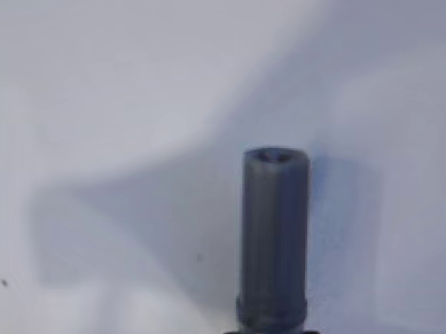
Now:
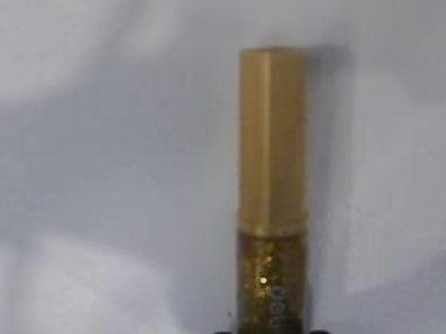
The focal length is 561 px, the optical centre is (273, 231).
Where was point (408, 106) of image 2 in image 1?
out of view
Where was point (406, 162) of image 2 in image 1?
out of view
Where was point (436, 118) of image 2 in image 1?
out of view
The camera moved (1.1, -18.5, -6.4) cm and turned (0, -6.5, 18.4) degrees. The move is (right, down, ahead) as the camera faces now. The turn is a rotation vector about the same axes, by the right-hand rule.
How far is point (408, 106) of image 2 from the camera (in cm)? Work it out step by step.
Same point in image 1: out of view, so can't triangulate
Depth ~ 10.6 cm
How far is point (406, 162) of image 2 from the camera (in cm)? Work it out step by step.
Same point in image 1: out of view, so can't triangulate
Depth ~ 10.9 cm
